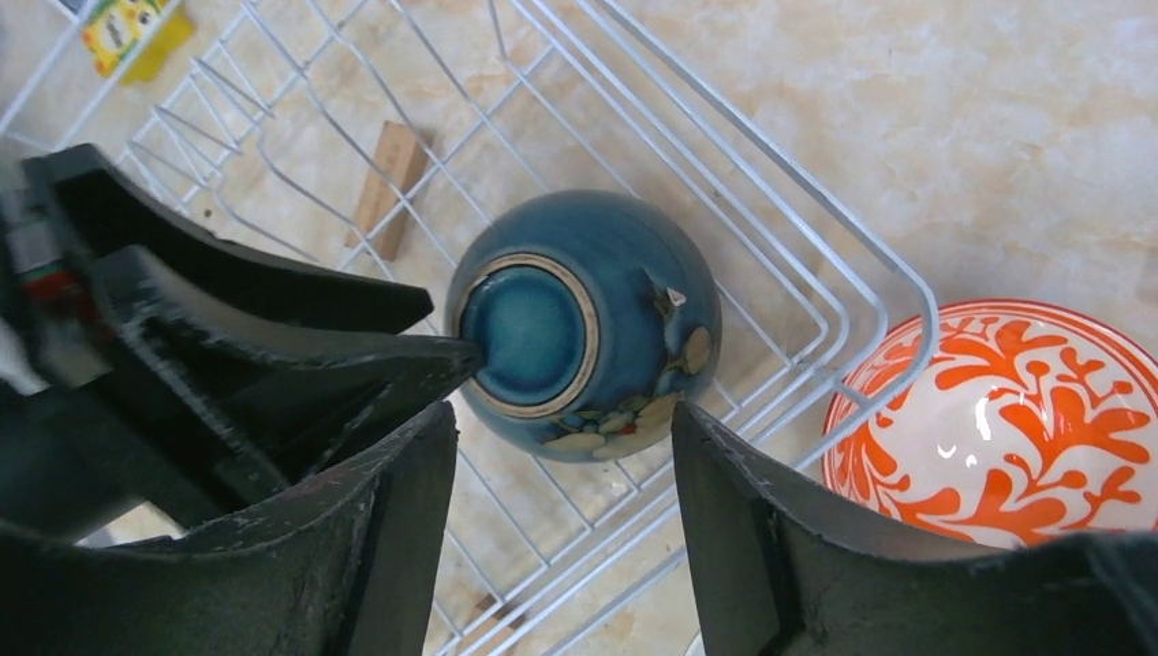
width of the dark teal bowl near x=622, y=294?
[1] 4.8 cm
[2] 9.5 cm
2
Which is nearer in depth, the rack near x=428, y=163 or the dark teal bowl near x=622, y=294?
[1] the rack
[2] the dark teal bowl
2
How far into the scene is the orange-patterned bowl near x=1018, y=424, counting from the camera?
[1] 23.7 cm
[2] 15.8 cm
1
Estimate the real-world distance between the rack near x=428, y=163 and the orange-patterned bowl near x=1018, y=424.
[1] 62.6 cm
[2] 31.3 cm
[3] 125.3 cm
2
